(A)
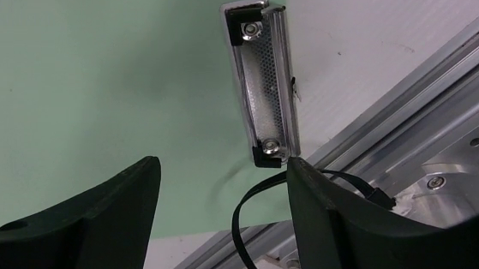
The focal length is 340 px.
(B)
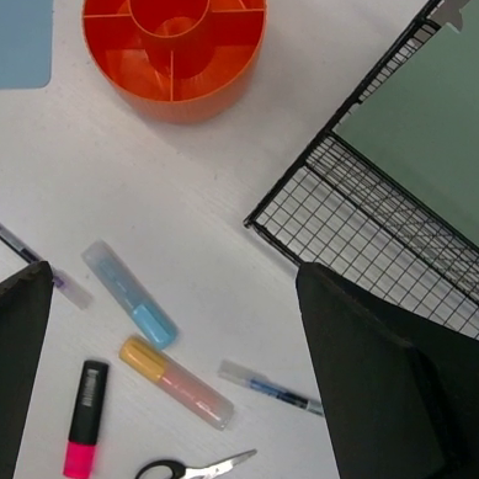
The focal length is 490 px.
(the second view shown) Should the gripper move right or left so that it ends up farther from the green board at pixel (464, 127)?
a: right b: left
b: left
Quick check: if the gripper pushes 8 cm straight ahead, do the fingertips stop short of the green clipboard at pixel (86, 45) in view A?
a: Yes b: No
b: No
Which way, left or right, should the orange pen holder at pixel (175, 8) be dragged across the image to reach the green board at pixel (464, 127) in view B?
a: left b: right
b: right
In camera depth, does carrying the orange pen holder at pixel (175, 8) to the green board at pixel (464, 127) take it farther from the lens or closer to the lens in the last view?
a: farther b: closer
b: closer
